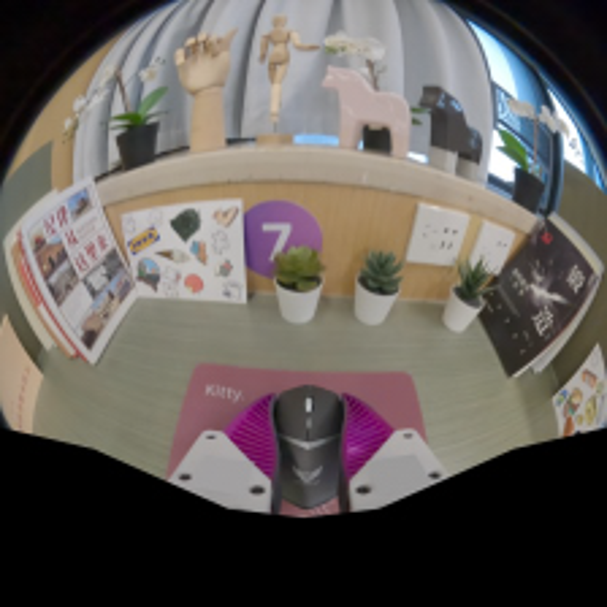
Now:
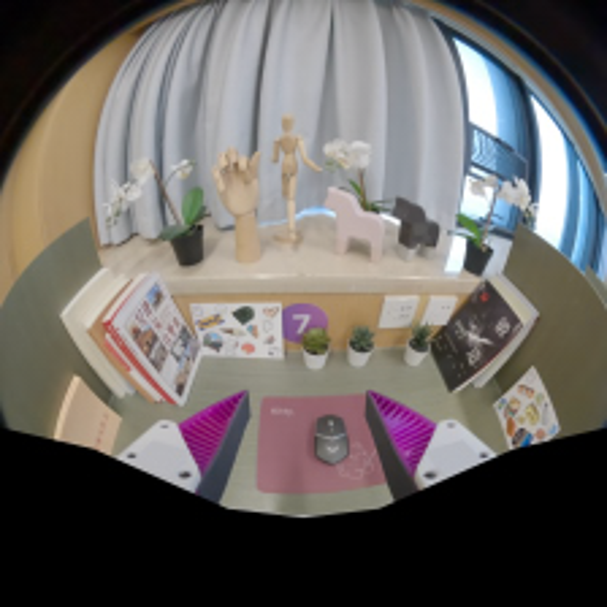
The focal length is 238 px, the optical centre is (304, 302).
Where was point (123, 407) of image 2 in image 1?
[46, 363]
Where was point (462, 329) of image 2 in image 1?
[522, 280]
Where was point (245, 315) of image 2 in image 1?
[188, 225]
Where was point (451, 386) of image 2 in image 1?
[510, 368]
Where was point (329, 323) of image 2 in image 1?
[323, 243]
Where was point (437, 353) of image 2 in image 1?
[487, 317]
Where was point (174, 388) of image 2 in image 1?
[80, 335]
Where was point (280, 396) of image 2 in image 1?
[227, 365]
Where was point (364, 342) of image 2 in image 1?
[384, 278]
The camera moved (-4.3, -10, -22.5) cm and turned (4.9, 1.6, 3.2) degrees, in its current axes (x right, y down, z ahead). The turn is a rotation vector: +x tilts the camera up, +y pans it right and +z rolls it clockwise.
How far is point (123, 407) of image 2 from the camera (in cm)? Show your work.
Match in image 1: (46, 363)
Lens distortion: too large to triangulate
Estimated depth ≈ 40.2 cm
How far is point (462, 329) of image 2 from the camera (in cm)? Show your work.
Match in image 1: (522, 280)
Lens distortion: too large to triangulate
Estimated depth ≈ 49.9 cm
